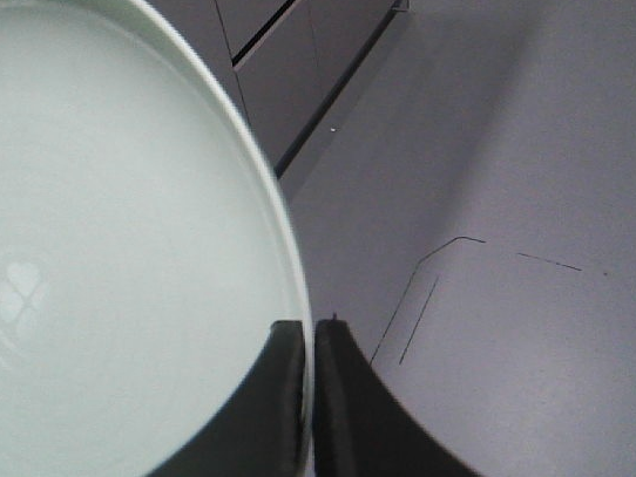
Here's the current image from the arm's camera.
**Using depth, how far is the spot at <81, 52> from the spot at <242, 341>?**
The distance is about 0.083 metres.

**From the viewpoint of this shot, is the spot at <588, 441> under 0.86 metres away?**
no

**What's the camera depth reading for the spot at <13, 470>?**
0.172 metres or so.

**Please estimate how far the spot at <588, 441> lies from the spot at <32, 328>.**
Around 1.232 metres.

